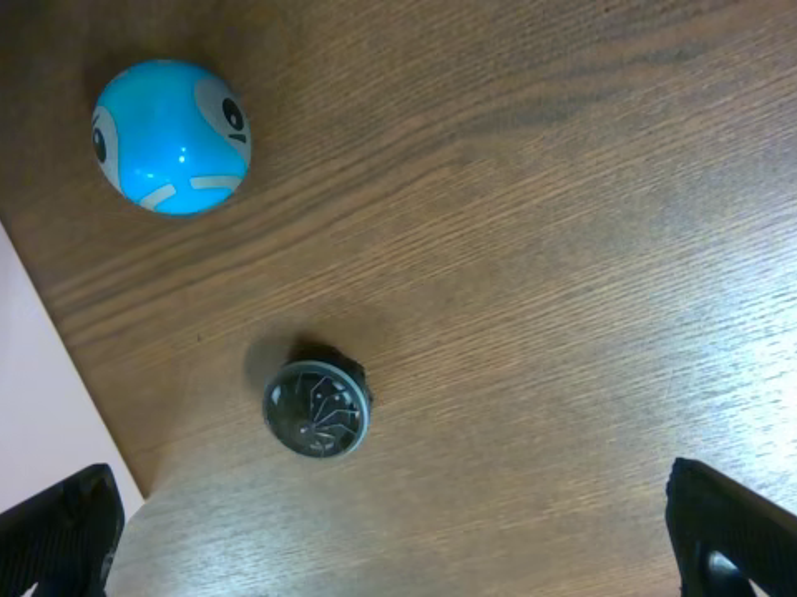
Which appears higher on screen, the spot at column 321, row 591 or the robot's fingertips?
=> the robot's fingertips
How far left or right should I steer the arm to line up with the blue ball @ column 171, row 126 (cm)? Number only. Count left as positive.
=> 8
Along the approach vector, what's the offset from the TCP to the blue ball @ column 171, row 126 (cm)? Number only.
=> 13
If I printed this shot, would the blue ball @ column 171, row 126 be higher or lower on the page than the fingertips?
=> higher
